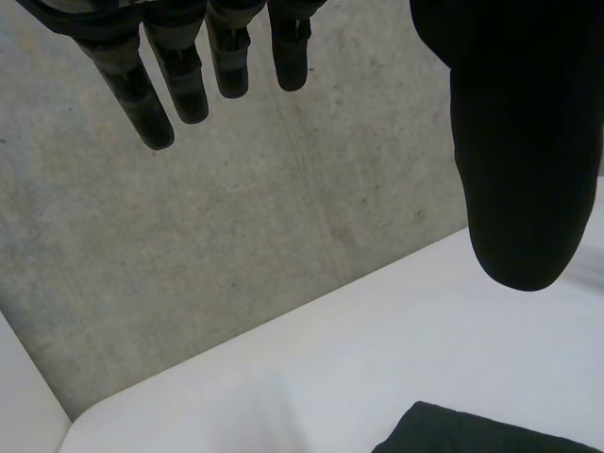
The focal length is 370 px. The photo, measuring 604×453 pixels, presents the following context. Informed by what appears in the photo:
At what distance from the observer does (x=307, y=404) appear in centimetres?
49.6

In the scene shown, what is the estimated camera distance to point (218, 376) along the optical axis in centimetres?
62.3

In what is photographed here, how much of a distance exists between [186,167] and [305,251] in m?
0.277

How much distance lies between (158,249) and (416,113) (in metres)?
0.578

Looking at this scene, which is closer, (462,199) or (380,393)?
(380,393)

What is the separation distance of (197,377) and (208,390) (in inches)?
2.17

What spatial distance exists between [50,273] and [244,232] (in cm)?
33.3

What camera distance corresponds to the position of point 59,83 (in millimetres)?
580

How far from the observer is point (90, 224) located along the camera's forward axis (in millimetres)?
624

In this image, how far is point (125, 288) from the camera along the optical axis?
0.657m

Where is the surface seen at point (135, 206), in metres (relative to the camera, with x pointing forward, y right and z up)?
(0.640, -0.290, 0.041)

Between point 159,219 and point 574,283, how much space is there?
0.658 metres

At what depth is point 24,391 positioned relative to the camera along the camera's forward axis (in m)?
0.579

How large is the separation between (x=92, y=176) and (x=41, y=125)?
10.3cm

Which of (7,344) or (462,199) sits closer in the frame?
(7,344)

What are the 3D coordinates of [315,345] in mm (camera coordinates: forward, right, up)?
(614, 21, -193)

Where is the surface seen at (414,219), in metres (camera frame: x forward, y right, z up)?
(0.807, 0.244, 0.022)

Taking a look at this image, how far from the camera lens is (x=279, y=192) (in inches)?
28.01

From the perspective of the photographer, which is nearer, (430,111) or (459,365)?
(459,365)

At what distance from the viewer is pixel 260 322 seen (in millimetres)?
740

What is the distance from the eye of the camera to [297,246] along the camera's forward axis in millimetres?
740
